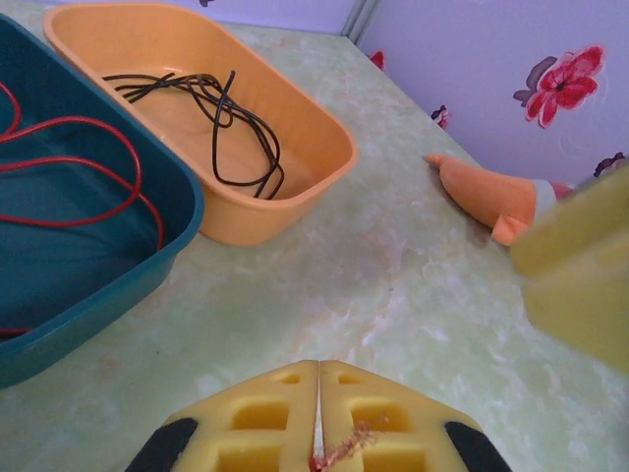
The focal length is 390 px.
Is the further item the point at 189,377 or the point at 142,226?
the point at 142,226

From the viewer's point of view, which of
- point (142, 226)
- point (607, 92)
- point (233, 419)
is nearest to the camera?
point (233, 419)

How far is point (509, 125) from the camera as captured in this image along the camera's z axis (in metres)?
0.61

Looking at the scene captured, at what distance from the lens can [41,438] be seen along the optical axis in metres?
0.18

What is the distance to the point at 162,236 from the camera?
0.828 ft

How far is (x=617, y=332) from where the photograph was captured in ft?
0.32

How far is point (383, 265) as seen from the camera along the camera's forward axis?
0.36 meters

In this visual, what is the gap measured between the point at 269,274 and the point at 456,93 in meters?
0.53

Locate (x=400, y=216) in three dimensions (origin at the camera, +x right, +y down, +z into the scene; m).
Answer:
(0.093, -0.020, 0.417)

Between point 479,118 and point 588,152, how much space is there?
0.17 m

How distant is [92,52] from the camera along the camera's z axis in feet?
1.08

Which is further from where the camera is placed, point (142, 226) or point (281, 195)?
point (281, 195)

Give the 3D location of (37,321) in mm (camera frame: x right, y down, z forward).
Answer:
(-151, 46, 208)

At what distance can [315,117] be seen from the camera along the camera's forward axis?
360 mm

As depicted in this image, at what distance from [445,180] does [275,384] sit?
0.45 metres

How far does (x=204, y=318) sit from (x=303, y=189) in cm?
16.1

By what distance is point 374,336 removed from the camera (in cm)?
30.2
